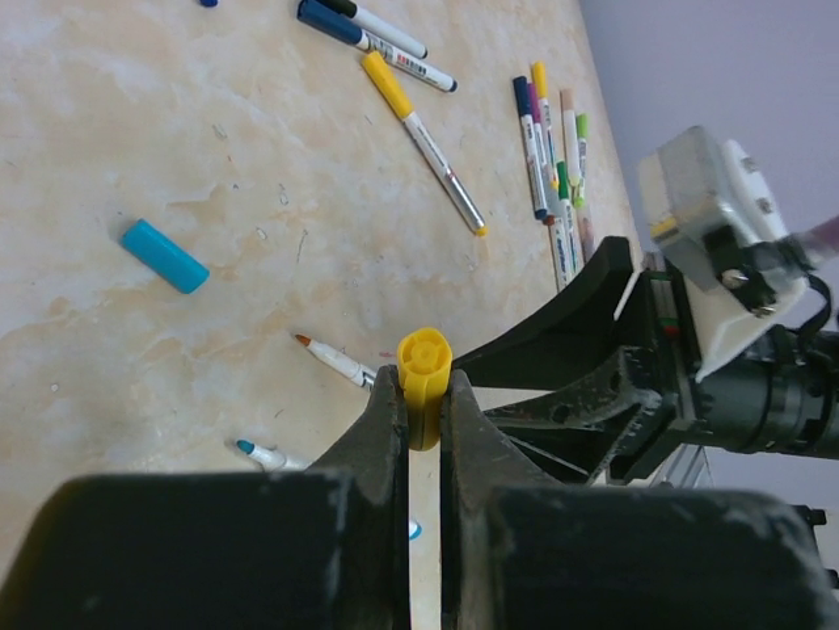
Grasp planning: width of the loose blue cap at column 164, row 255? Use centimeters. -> 1.3 centimeters
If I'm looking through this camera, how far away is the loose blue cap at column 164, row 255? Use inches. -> 7.3 inches
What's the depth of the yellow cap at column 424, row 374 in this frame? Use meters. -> 0.113 meters
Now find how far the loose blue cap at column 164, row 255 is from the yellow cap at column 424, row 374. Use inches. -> 4.9 inches
